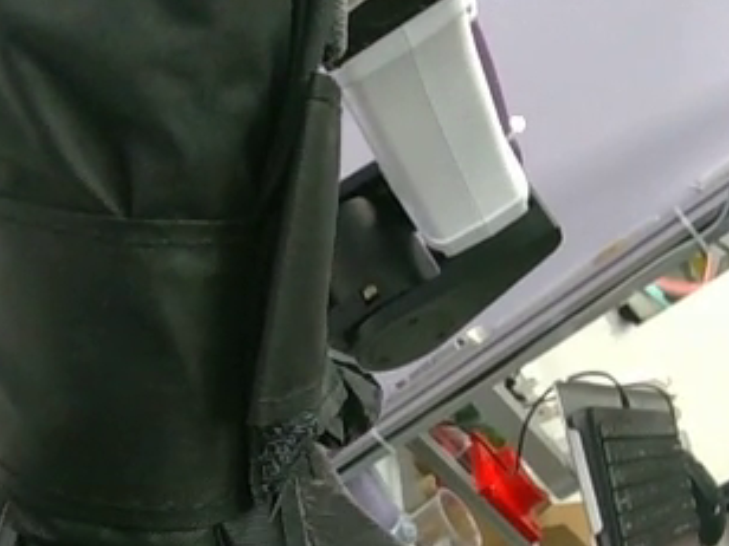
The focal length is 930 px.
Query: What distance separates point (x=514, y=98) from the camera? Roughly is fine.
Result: 79 centimeters.
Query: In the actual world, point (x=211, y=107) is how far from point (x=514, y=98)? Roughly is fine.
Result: 73 centimeters.
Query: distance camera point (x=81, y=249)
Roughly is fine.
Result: 8 centimeters.
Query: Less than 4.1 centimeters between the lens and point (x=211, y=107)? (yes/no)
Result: No.
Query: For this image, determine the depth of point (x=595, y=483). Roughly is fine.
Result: 73 centimeters.
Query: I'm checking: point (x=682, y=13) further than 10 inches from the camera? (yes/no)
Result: Yes.
